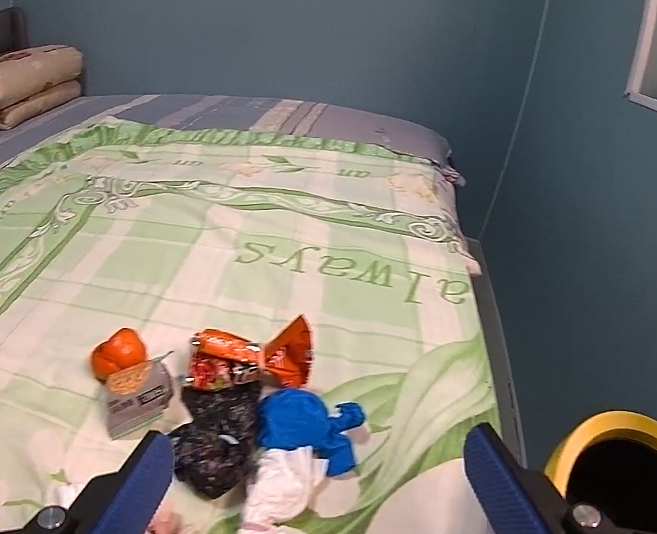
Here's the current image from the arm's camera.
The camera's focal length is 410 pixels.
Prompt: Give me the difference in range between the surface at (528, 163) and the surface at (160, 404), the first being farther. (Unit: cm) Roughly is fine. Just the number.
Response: 104

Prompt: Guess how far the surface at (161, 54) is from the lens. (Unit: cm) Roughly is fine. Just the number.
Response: 161

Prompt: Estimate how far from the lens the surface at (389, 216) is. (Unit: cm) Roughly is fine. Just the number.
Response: 72

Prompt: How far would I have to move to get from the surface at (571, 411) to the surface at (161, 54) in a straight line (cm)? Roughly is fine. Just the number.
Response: 204

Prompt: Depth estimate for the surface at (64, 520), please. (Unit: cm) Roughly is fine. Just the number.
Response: 6

